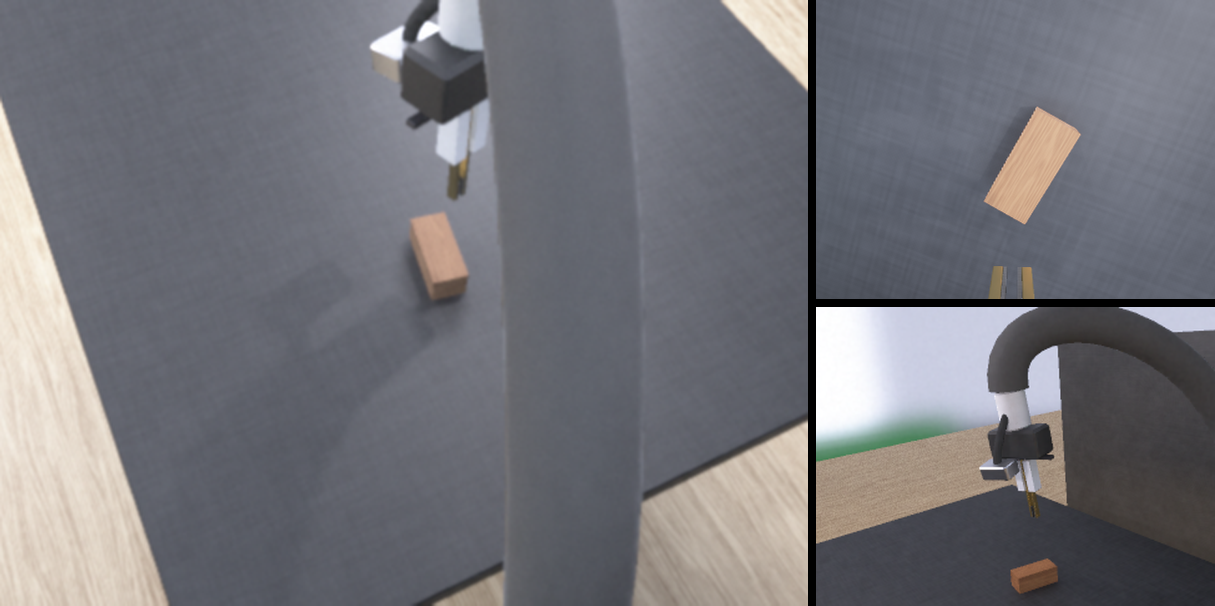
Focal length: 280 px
The block at x=1031, y=165 sits 7.8 inches from the camera.
As the crow flies, the spot at pixel x=1087, y=222 to the block at x=1031, y=165 is 3.1 inches.
In terms of distance to the camera, between the spot at pixel x=1083, y=73 and the spot at pixel x=889, y=200 the larger belongs to the spot at pixel x=889, y=200.
